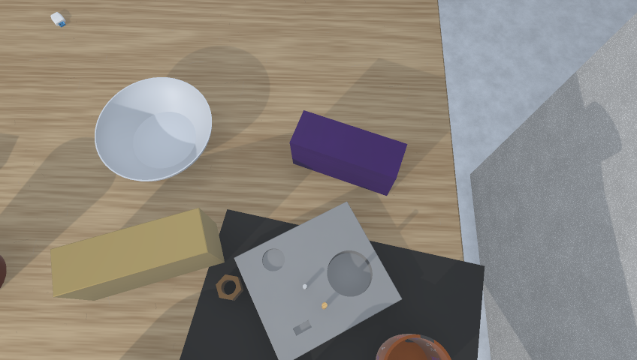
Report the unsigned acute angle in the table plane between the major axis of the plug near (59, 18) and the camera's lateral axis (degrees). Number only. 50
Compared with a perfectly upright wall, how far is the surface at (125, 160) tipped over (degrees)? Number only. 46
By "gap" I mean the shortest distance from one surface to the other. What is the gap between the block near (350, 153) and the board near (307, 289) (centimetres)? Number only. 3
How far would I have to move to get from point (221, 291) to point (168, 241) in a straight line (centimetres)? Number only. 9
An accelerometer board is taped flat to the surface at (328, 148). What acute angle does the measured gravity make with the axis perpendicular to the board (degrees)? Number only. 0
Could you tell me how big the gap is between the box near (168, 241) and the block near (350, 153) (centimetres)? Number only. 12
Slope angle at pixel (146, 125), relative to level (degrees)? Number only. 1
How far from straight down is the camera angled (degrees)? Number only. 20
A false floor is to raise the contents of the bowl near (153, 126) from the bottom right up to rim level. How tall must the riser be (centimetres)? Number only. 4
